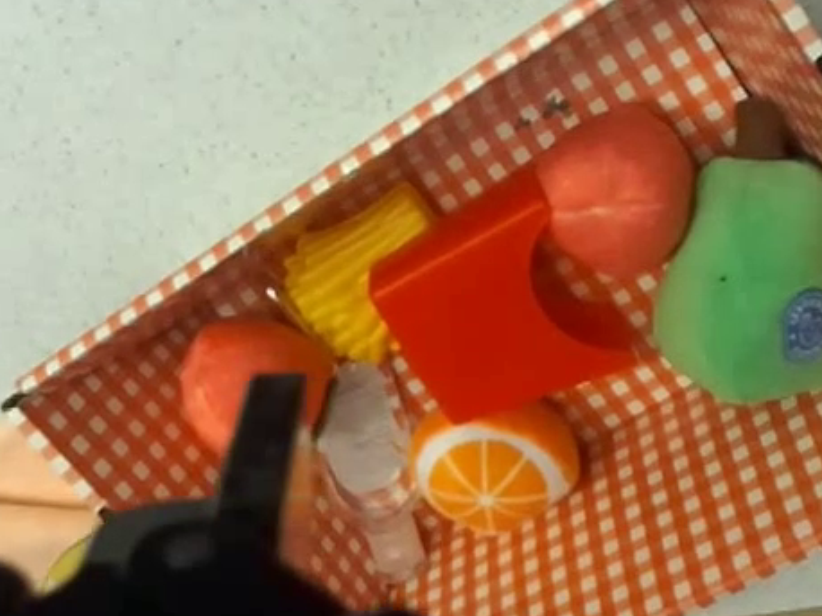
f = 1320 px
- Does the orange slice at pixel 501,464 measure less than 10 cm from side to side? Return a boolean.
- True
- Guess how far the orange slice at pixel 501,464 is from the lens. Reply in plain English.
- Around 45.6 cm.
